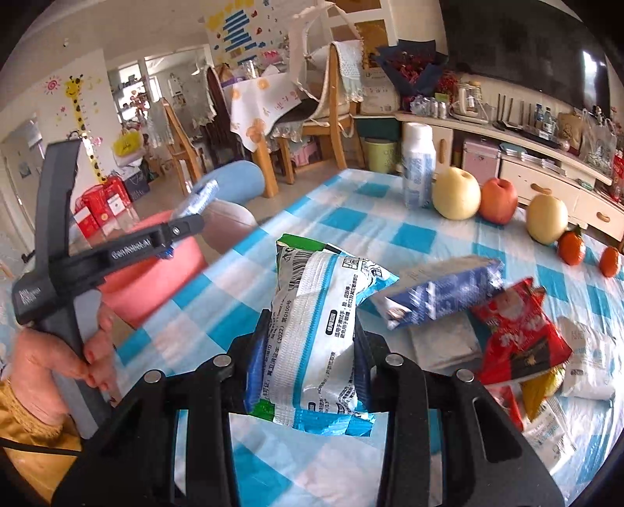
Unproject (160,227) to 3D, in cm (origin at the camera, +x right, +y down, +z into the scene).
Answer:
(-9.6, -1.7, 13.3)

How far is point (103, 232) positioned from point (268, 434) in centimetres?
286.4

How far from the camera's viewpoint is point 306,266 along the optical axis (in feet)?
0.368

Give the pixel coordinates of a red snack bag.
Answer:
[519,339]

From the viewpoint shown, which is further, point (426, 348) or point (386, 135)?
point (386, 135)

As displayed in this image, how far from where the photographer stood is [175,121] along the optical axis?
131.2cm

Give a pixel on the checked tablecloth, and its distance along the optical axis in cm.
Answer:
(351,218), 36.2 cm

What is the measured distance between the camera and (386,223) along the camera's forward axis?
339mm

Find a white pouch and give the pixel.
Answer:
(589, 359)

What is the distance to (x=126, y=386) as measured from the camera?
18.3 cm

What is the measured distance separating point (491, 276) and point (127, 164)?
3477mm

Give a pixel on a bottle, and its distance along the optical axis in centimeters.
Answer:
(419, 172), 32.0 centimeters

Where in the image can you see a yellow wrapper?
(538, 386)

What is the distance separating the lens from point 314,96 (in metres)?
1.150

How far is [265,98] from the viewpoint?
3.693ft

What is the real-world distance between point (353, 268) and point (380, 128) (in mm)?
1513

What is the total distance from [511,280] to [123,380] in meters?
0.482

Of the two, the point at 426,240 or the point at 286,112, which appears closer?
the point at 426,240

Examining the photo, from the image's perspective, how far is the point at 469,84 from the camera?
0.899 m

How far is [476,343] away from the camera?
0.162 metres

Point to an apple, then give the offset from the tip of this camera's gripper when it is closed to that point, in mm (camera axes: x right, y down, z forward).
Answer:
[499,199], offset (286, -119, 137)

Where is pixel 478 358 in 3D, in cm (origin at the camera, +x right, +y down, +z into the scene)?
(14.8, 9.0, 15.4)

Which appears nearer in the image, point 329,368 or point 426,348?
point 329,368
